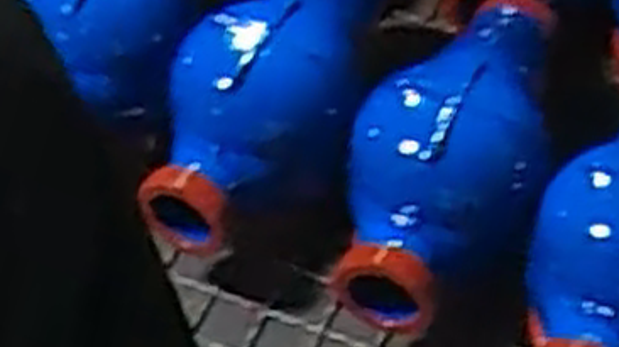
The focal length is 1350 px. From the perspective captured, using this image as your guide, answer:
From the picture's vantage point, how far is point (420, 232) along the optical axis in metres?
0.778

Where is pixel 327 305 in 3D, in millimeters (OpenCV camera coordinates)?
(11, 81, 826)

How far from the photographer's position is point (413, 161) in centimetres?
79.9

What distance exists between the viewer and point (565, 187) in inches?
30.92

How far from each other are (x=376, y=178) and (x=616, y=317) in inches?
6.59

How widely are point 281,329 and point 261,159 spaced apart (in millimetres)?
107

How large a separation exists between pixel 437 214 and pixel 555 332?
9.5cm

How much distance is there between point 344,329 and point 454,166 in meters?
0.124

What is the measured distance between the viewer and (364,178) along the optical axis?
0.817 m

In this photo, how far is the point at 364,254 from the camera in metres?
0.757

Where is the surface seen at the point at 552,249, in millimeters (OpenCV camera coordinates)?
(137, 43, 767)

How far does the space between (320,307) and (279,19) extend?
0.605 ft

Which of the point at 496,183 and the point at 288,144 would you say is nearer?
the point at 496,183

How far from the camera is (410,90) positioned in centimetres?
79.9

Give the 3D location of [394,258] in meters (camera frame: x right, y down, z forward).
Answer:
(0.047, 0.047, 0.751)

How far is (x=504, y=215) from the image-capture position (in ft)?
2.559

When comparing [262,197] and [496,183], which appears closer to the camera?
[496,183]

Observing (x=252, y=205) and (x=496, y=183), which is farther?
(x=252, y=205)

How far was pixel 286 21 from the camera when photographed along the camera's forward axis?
2.731ft

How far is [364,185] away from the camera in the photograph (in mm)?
813

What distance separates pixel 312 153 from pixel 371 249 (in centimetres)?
10.8
